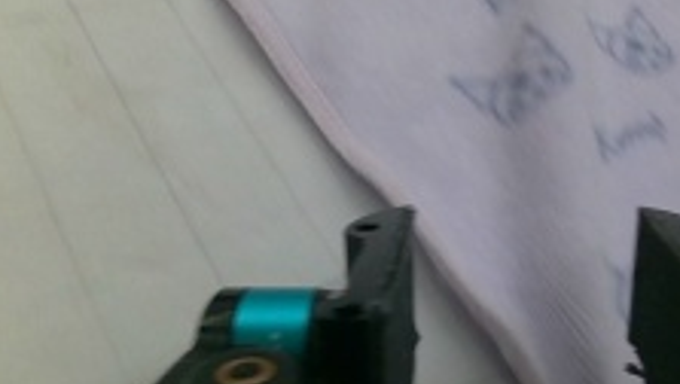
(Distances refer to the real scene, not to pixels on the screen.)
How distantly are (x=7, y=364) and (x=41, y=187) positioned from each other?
35mm

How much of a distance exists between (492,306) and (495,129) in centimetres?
4.9

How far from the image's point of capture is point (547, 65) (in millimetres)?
172

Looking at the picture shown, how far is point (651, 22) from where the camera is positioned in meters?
0.191

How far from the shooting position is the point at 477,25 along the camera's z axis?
0.179 m

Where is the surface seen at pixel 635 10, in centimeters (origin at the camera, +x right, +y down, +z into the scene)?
(9.1, -5.6, 19.4)

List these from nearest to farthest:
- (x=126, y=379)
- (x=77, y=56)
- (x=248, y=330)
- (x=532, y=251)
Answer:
(x=248, y=330), (x=126, y=379), (x=532, y=251), (x=77, y=56)

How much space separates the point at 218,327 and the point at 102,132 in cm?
7.6

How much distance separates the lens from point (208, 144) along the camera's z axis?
0.144m

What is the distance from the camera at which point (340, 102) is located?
6.09 inches

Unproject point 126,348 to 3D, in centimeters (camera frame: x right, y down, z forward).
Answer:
(-3.4, 2.6, 11.5)

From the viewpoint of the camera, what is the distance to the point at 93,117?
0.145 metres

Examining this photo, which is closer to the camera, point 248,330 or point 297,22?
point 248,330

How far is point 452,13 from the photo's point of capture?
0.180 metres

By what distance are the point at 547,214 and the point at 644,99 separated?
0.055 m

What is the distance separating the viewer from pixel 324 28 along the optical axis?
17.0 centimetres

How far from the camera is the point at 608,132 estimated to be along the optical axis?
0.159m

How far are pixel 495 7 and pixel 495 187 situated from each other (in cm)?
6.6

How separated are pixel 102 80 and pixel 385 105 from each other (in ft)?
0.198

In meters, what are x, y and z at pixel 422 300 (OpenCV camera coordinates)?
(0.016, 0.021, 0.126)

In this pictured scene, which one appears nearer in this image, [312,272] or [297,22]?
[312,272]

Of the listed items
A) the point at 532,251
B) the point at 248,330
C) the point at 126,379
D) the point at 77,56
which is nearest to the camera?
the point at 248,330

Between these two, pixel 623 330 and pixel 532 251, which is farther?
pixel 532 251
